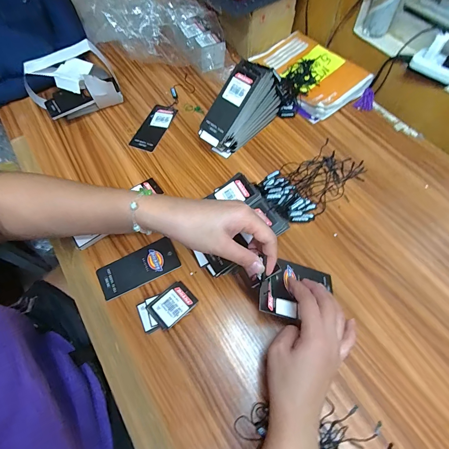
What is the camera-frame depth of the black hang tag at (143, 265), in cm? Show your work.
Edges: (100, 287), (175, 250)
True size parallel to the image plane ~ 11.5 cm
Size in pixels = sqrt((175 - 100)**2 + (287 - 250)**2) = 84 px
Focal length ~ 280 px
Distance from the camera = focal length * true size / size in pixels = 280 * 11.5 / 84 = 38.3 cm
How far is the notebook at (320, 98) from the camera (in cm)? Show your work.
Edges: (283, 38), (347, 104)
True size parallel to the image plane ~ 18.1 cm
Size in pixels = sqrt((347 - 283)**2 + (104 - 38)**2) = 92 px
Distance from the camera = focal length * true size / size in pixels = 280 * 18.1 / 92 = 55.1 cm
